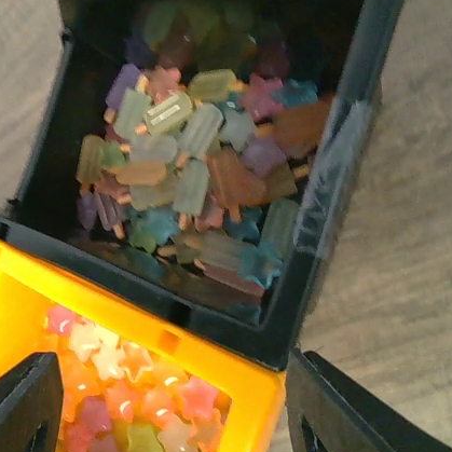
(1) Which direction along the image's vertical axis must the gripper shift to point at the yellow bin @ <260, 392>?
Solution: down
(2) Is the yellow bin @ <260, 392> on the gripper's right or left side?
Solution: right
(3) need to line up on the black plastic bin @ <346, 8>, how much each way
Give it in inches.
Solution: right: 2.1 and up: 3.1
(4) Is the black plastic bin @ <346, 8> still farther away than 2 in along the line the tool tip is pointing? (yes/no)
Solution: Yes
